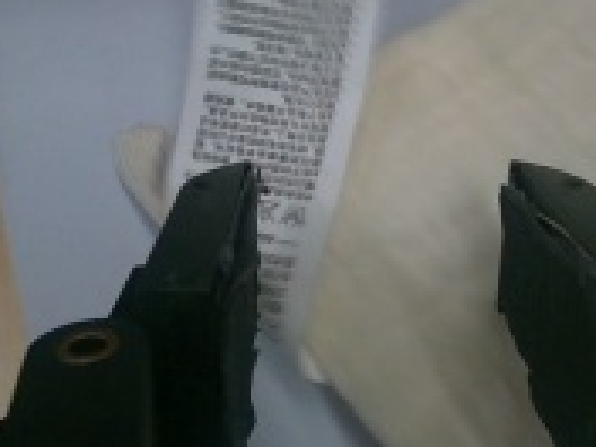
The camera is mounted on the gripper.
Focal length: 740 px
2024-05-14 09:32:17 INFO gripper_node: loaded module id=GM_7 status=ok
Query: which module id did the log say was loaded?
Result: GM_7
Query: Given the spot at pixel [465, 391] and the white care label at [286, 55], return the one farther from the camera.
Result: The white care label at [286, 55].
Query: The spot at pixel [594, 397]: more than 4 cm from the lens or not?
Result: Yes.
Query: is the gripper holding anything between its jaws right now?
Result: No, the jaws are open and not clamped on anything.
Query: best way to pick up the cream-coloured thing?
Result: Pinch a fold of the fabric gently and lift slowly, without pulling on the tag.
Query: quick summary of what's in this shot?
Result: Two dark gripper jaws are open over a cream fabric item with a white printed tag, on a pale bluish-grey surface.
